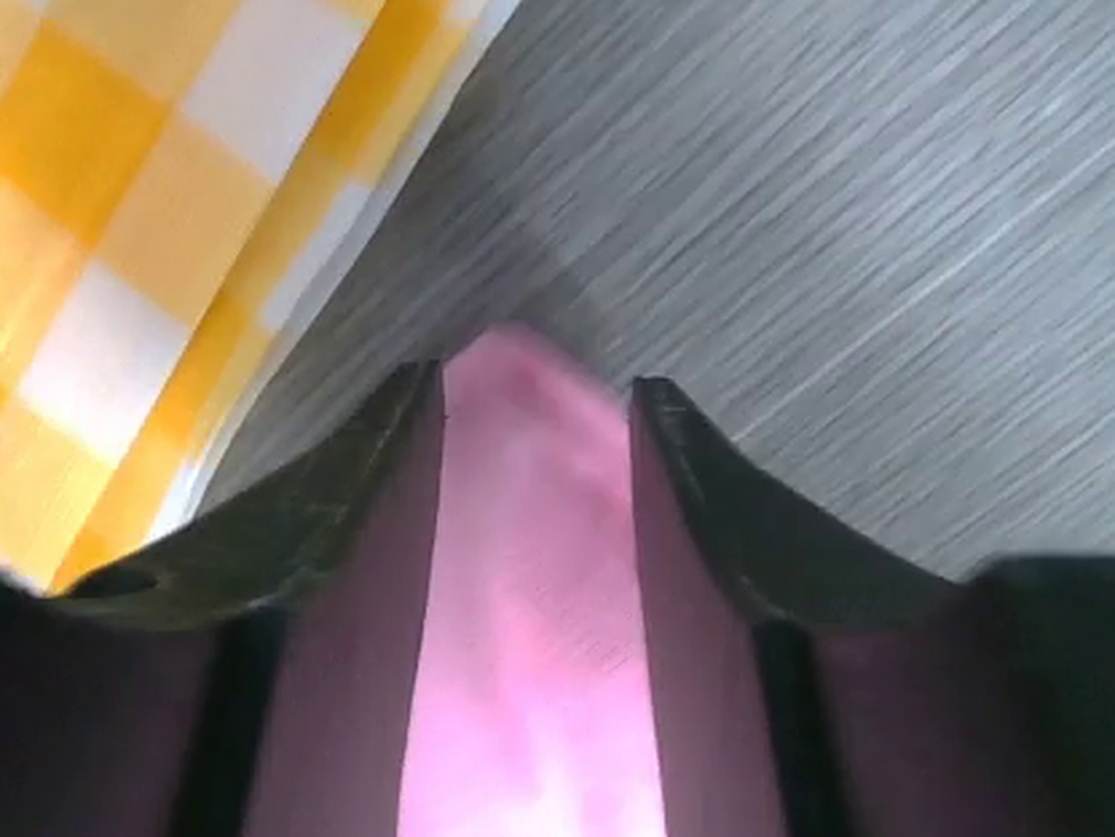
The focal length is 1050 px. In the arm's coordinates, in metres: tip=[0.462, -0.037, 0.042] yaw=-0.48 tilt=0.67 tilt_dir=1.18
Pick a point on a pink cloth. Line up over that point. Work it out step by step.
Pink cloth: pixel (532, 819)
Going straight down, the gripper lands at: (544, 352)
Gap right in the picture: about -0.002 m
Gap up in the picture: about -0.092 m
Picture right, in the arm's axes = (cos(yaw), sin(yaw)) = (cos(-0.48), sin(-0.48)) = (0.887, -0.462)
Picture up, in the arm's axes = (-sin(yaw), cos(yaw)) = (0.462, 0.887)
Move = gap right * picture right + gap up * picture up = -0.002 * (0.887, -0.462) + (-0.092) * (0.462, 0.887) = (-0.044, -0.081) m
Goal = tip + move = (0.462, -0.037) + (-0.044, -0.081) = (0.418, -0.118) m
Distance to move = sqrt((-0.044)^2 + (-0.081)^2) = 0.092 m
Lined up already (within 0.02 m)? 0.092 >= 0.02, so no
